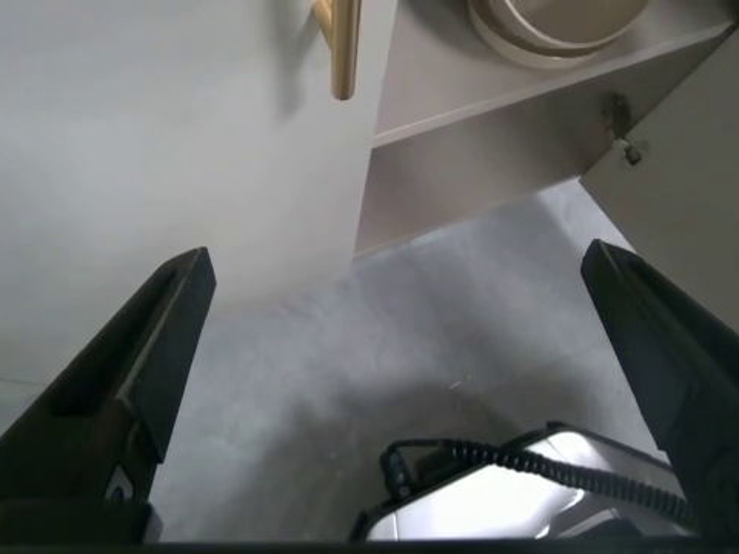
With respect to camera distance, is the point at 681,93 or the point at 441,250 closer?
the point at 681,93

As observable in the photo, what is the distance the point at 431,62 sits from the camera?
42.4 cm

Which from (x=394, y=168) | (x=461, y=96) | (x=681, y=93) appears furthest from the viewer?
(x=394, y=168)

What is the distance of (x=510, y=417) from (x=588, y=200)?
1.311ft

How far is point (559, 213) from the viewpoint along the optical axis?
0.865m

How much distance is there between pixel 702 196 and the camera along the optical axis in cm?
58.7

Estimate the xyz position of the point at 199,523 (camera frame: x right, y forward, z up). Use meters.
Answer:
(-0.232, 0.676, -0.338)

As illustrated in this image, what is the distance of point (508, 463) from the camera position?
1.623 ft

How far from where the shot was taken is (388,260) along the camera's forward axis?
808 mm

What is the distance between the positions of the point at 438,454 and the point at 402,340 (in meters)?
0.265

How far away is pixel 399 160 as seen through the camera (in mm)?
705

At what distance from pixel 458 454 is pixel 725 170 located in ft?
1.385

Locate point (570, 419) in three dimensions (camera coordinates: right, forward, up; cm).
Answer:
(31.1, 77.5, -22.1)

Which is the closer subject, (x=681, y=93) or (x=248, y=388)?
(x=681, y=93)

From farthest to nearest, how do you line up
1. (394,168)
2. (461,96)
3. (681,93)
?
(394,168) > (681,93) > (461,96)

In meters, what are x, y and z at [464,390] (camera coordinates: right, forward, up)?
(0.145, 0.768, -0.173)

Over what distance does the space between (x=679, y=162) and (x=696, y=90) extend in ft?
0.292

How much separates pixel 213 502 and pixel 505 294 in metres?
0.536

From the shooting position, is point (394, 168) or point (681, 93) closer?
point (681, 93)

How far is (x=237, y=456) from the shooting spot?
0.705 m

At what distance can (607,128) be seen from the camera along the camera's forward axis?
667mm

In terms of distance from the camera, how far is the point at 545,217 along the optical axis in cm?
85.9

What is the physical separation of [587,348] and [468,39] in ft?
1.829
